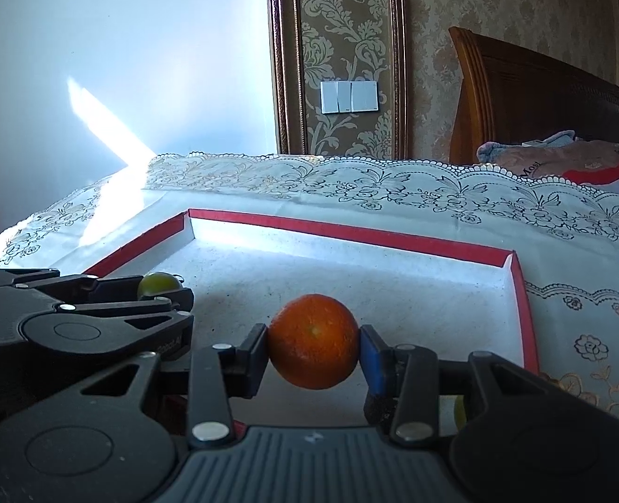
Determine whether point <177, 267> is positioned farther from the camera than point <593, 391>. Yes or no?
Answer: yes
Okay, how far behind point <263, 257> does point <436, 173> sit in inches? No need to be exact.
Answer: 8 inches
depth of point <86, 227>
(Unit: inches) No need to be exact.
Answer: 16 inches
